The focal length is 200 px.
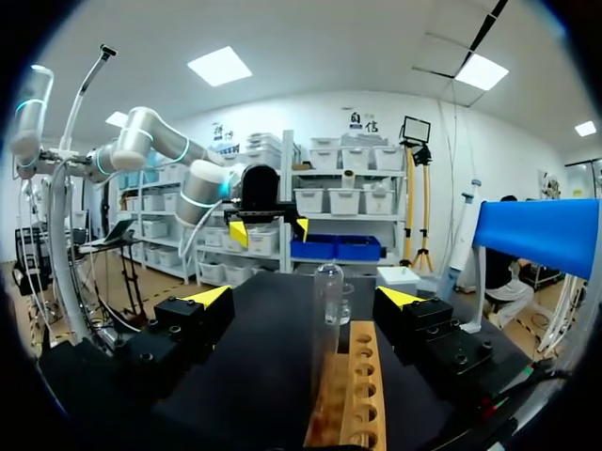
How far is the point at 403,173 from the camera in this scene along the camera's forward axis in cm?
166.2

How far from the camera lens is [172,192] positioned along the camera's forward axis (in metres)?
2.591

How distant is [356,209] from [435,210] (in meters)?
1.191

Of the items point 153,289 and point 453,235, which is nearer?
point 153,289

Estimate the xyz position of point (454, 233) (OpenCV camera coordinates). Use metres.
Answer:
(1.930, 0.184, 2.018)

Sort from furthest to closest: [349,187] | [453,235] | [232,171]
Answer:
[453,235] > [349,187] > [232,171]

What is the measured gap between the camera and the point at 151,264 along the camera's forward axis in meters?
2.436

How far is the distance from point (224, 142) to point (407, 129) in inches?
95.85

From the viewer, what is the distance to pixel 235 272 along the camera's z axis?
2067 millimetres

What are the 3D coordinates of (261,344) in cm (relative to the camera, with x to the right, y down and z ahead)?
(-8.0, 23.3, 31.1)

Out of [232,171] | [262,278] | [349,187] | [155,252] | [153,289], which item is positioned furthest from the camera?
[155,252]

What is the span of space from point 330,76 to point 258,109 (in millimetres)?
1144

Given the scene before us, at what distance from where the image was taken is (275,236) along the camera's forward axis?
1.958 meters

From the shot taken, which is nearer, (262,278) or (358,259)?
(262,278)

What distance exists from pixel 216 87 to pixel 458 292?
4197 mm

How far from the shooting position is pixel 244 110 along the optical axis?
2.561 m

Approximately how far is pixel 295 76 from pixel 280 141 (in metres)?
0.906

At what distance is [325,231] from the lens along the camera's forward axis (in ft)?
7.849

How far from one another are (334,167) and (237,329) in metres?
1.774

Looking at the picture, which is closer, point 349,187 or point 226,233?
point 349,187

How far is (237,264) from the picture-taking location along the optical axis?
220.9cm

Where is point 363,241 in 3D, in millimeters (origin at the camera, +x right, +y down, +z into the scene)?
(645, 239, 2106)

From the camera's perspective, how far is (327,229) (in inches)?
94.01
